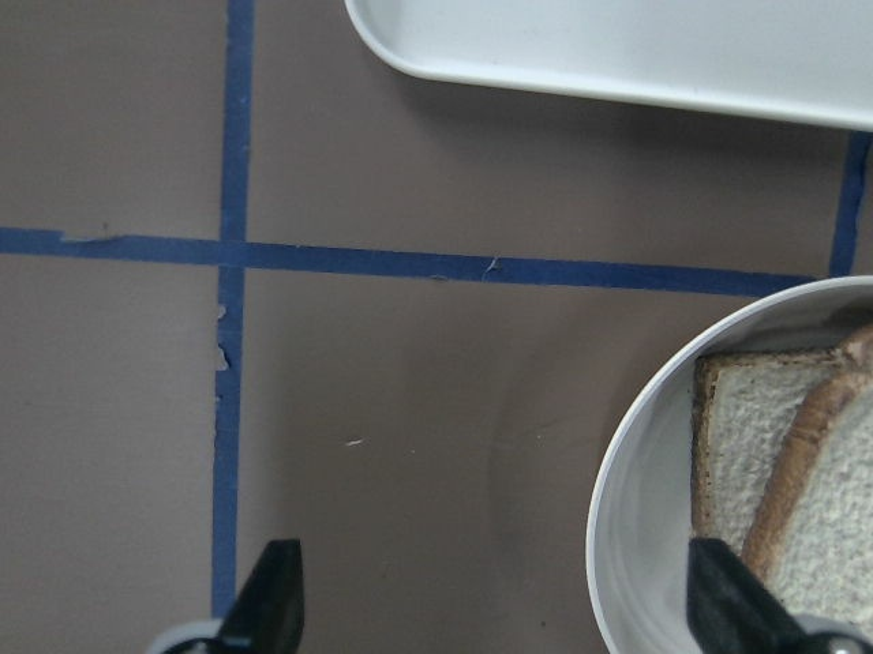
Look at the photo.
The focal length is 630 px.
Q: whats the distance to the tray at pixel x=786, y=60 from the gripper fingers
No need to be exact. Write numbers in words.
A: Eighteen centimetres.
